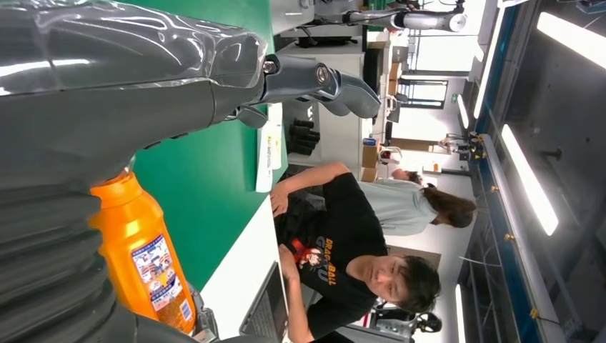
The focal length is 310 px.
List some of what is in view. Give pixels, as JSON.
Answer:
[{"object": "bottle", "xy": [146, 265]}, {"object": "person", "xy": [344, 250]}]

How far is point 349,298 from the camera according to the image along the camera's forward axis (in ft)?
3.908
